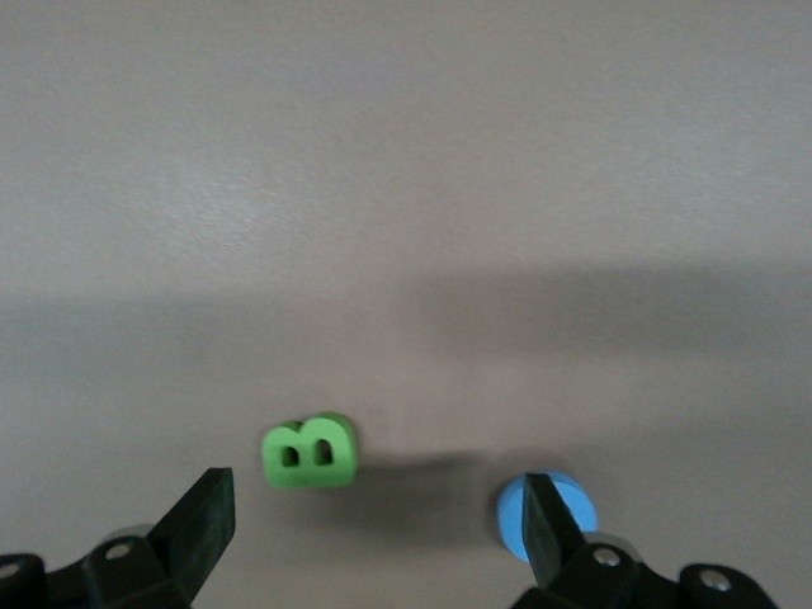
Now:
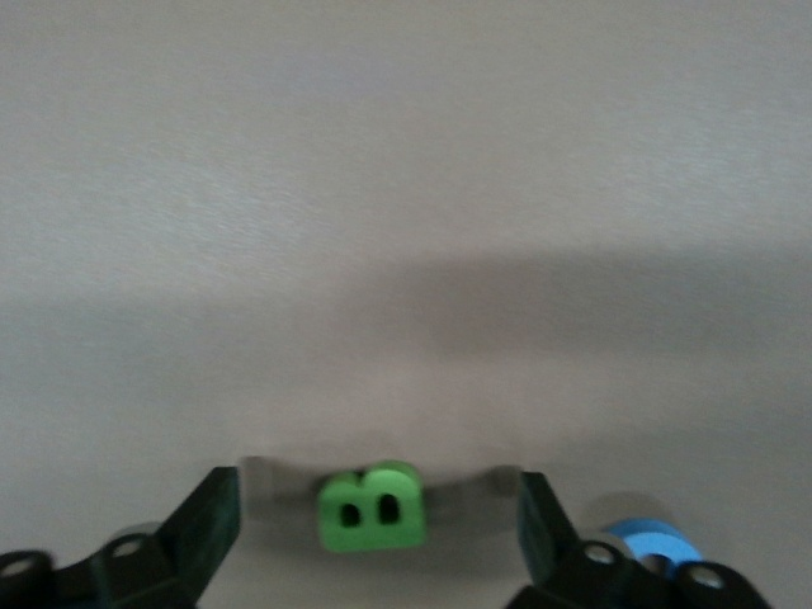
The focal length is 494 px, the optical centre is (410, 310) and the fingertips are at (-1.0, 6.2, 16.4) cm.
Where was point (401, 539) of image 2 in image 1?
[333, 478]
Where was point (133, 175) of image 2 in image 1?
[130, 170]
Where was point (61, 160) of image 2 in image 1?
[55, 147]
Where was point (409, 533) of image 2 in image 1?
[340, 473]
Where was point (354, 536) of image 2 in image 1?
[292, 474]
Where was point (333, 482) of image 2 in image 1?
[276, 428]
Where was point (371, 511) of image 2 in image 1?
[307, 454]
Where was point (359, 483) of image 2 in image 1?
[299, 429]
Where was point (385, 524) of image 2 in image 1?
[319, 465]
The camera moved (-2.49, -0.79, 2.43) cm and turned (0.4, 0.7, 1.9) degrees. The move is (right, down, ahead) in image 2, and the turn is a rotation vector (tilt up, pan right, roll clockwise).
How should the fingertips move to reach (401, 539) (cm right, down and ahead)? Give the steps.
Match in image 1: (333, 478)
Lens distortion: small
Corrected for the turn = (333, 478) rotated by (-0.4, -0.7, -1.9) degrees = (332, 485)
Disparity in x = 332 - 401 = -69 px
Pixels from centre = 332 - 410 = -78 px
Depth = (focal length * move right - pixels from centre * move ahead) / disparity = (494 * (-2.49) - (-78) * 2.43) / (-69) = (-1230.06 - (-189.54)) / (-69) = -1040.52 / (-69) = 15.1 cm
Right of the camera = (x - centre x) * depth / focal length = (401 - 410) * 15.1 / 494 = -0.3 cm
Down from the camera = (y - centre y) * depth / focal length = (539 - 310) * 15.1 / 494 = 7.0 cm
From the fingertips = (right, down, depth) - fingertips = (-0.3, 7.0, 15.1) - (-1.0, 6.2, 16.4) = (0.7, 0.8, -1.3) cm
Is that point where the fingertips would close? yes
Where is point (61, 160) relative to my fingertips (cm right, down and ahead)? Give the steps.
Match in image 1: (55, 147)
Lens distortion: small, but the parallax is too slight for a reliable depth
Depth ~ 14.6 cm
Right of the camera = (x - centre x) * depth / focal length = (61 - 410) * 14.6 / 494 = -10.3 cm
Down from the camera = (y - centre y) * depth / focal length = (160 - 310) * 14.6 / 494 = -4.4 cm
From the fingertips = (right, down, depth) - fingertips = (-10.3, -4.4, 14.6) - (-1.0, 6.2, 16.4) = (-9.3, -10.6, -1.8) cm
Is that point where the fingertips would close? no
